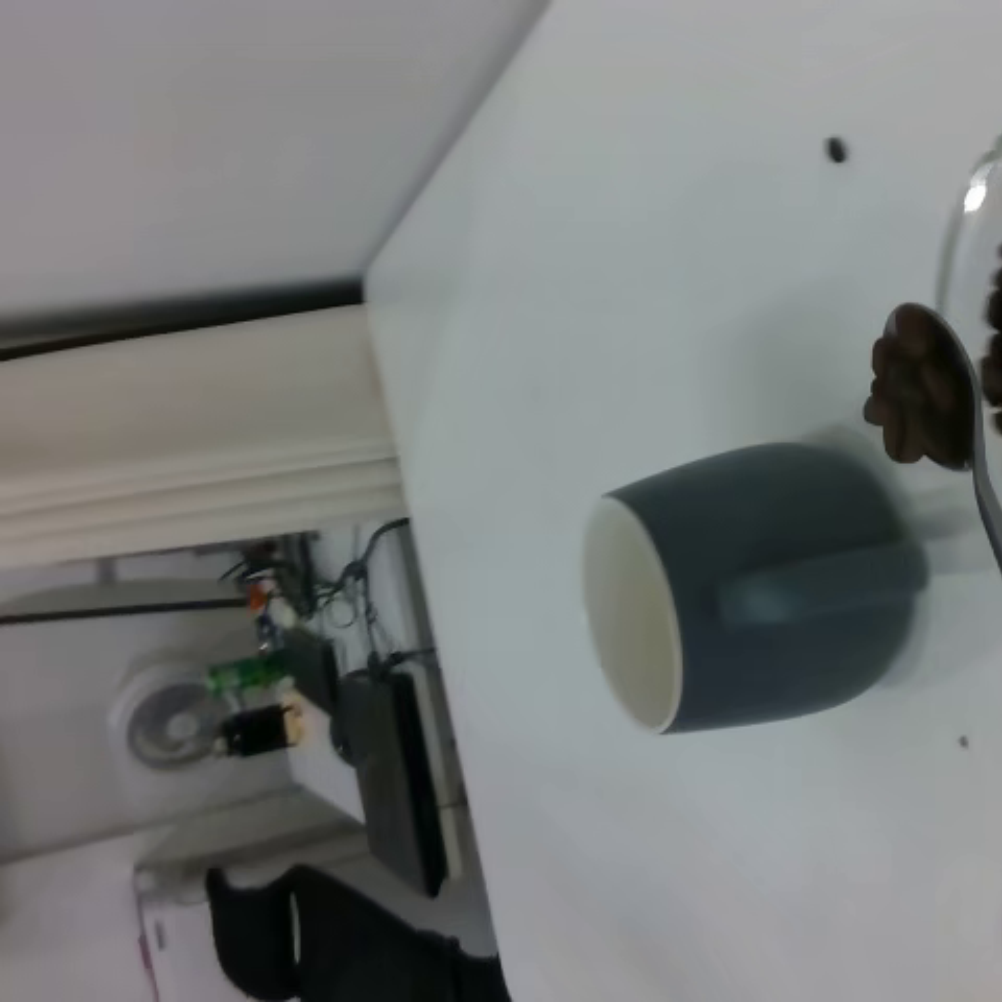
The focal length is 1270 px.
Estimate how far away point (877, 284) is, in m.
0.398
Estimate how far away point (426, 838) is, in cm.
142.3
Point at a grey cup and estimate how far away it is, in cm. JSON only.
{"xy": [754, 575], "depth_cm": 36.6}
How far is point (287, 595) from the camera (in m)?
2.083
